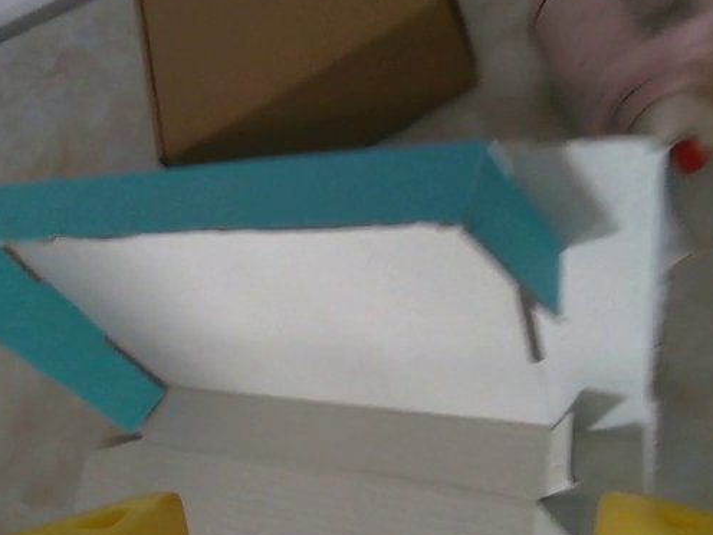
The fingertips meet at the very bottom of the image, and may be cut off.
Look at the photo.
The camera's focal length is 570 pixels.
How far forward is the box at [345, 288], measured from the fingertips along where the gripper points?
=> 8.6 centimetres
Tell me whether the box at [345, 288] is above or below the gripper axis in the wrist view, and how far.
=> up 0.4 centimetres
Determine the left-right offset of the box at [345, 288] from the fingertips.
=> left 1.3 centimetres
